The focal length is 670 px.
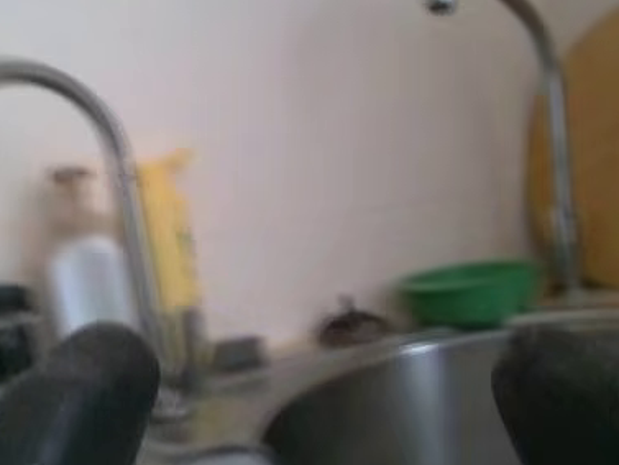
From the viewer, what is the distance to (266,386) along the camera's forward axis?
50.6 centimetres

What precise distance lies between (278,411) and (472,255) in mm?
361

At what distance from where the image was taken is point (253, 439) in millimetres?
393

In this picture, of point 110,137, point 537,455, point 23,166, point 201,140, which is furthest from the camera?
point 201,140

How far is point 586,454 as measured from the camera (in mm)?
77

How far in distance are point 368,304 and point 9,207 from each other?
34.1cm

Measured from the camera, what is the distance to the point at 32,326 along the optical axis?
465 millimetres

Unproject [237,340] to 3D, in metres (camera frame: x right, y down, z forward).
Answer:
(-0.063, 0.094, 0.573)

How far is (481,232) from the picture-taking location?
29.38 inches

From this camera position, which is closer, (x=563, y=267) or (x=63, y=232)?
(x=63, y=232)

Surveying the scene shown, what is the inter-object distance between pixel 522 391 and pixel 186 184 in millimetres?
502

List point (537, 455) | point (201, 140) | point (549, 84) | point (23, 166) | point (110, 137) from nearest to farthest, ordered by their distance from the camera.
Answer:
point (537, 455), point (110, 137), point (23, 166), point (201, 140), point (549, 84)

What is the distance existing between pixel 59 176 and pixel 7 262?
83 millimetres

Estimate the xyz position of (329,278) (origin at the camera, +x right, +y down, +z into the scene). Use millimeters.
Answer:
(19, 45, 643)

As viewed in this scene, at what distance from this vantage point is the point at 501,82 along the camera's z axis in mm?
768

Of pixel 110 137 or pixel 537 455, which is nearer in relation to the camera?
pixel 537 455

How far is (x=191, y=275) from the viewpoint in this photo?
541 millimetres

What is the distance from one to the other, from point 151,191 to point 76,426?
46.9 cm

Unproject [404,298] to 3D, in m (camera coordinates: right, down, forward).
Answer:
(0.090, 0.063, 0.639)

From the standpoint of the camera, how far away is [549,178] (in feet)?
2.338

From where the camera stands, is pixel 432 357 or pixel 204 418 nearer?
pixel 204 418

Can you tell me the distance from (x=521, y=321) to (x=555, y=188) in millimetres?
152

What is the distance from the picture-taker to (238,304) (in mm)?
594
